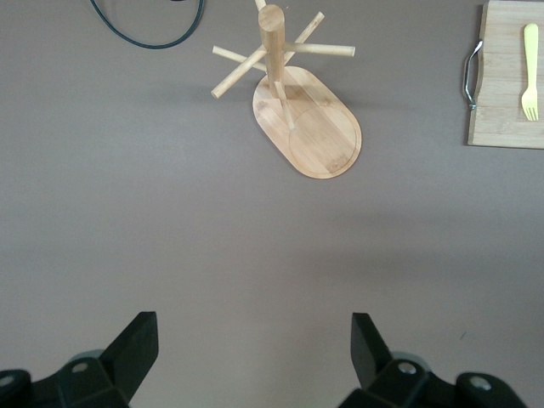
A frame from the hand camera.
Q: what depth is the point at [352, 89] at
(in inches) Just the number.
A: 23.1
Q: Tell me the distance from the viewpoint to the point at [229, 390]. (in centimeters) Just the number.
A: 65.1
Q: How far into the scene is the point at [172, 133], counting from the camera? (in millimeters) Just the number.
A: 603
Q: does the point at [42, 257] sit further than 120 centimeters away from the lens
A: no
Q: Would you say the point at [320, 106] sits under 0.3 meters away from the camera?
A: no
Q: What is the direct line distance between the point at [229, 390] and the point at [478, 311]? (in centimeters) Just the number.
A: 50.7
